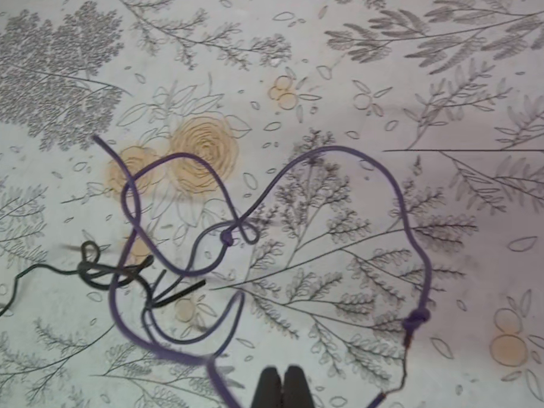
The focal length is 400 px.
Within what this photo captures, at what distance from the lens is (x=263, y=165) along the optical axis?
7.75 inches

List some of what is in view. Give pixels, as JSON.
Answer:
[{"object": "purple cable", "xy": [400, 199]}]

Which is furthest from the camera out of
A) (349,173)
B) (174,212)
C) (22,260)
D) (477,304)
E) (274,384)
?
(22,260)

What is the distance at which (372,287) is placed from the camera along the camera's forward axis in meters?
0.175

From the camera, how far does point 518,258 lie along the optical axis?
0.161m

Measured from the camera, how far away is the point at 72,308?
21.5 centimetres

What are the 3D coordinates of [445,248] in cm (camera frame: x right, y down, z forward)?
(7.3, 1.7, 16.9)

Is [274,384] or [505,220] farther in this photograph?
[505,220]

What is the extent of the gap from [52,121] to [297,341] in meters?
0.183

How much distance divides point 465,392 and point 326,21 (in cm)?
16.8

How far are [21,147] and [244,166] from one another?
14.2 centimetres

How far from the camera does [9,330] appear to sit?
0.733ft

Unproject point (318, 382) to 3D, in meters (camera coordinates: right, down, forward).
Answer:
(0.020, 0.069, 0.176)

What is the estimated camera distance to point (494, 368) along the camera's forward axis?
0.159 m

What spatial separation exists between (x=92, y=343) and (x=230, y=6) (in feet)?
0.590

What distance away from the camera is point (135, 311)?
0.204 m

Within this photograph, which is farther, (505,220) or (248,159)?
(248,159)

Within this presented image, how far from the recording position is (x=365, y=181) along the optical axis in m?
0.182
